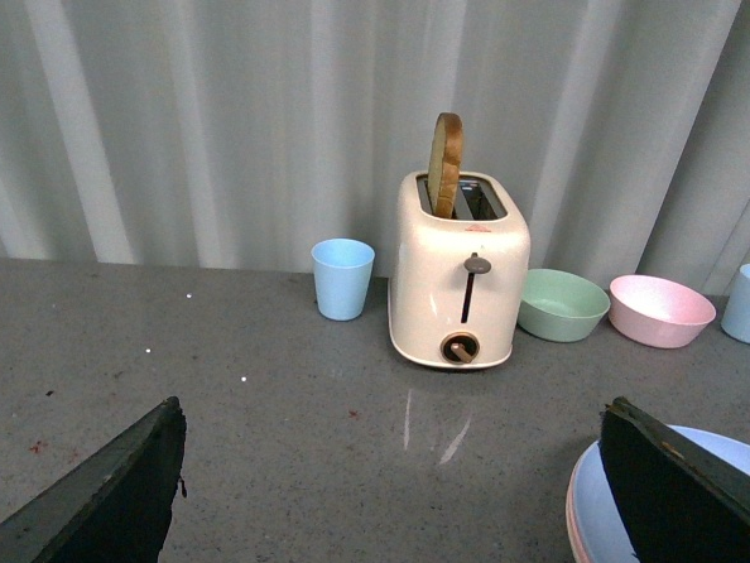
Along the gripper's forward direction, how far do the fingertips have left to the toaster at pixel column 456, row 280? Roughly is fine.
Close to 36 cm.
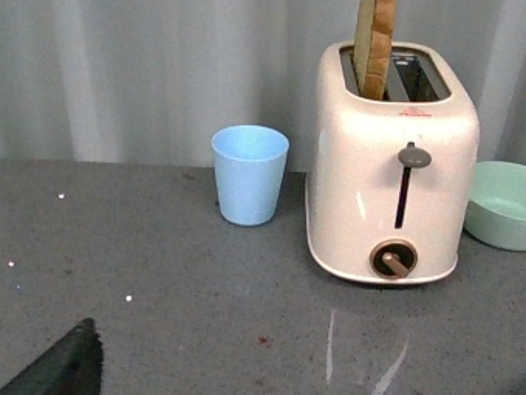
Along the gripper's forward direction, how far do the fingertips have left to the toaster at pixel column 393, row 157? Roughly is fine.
Close to 36 cm.
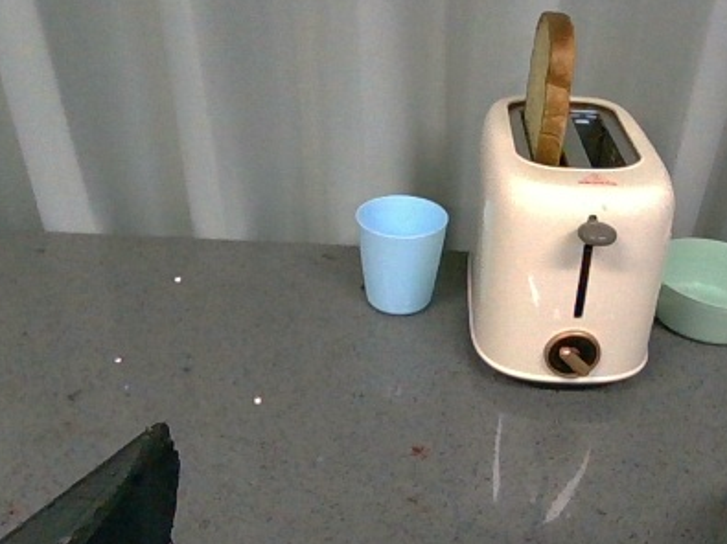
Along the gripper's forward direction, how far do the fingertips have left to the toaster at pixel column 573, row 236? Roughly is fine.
Close to 36 cm.
